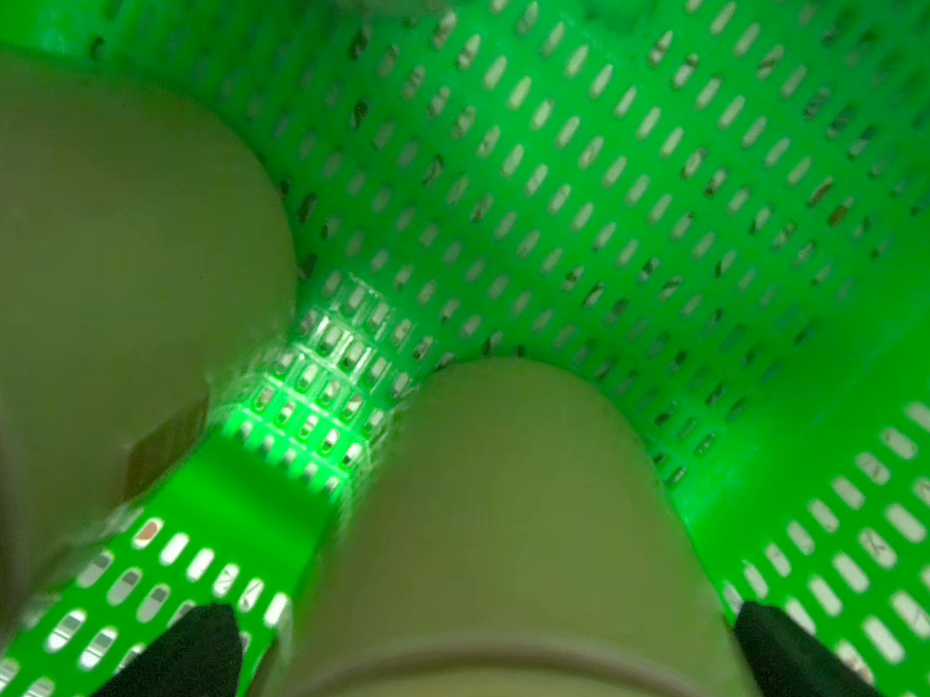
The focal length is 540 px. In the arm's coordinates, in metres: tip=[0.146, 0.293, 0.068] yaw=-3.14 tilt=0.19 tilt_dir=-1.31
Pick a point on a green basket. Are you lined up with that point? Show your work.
Green basket: at (824, 161)
Where the gripper would land: (497, 475)
Gap right in the picture ≈ 0.073 m
Gap up in the picture ≈ 0.077 m
Picture right, in the arm's axes = (cos(yaw), sin(yaw)) = (cos(-3.14), sin(-3.14)) = (-1.000, -0.002)
Picture up, in the arm's axes = (-sin(yaw), cos(yaw)) = (0.002, -1.000)
Move = gap right · picture right + gap up · picture up = 0.073 · (-1.000, -0.002) + 0.077 · (0.002, -1.000) = (-0.073, -0.077) m
New position = tip + move = (0.146, 0.293) + (-0.073, -0.077) = (0.073, 0.216) m
Length of the move = √((-0.073)² + (-0.077)²) = 0.106 m
Lined up (within 0.02 m)? 0.106 ≥ 0.02, so no
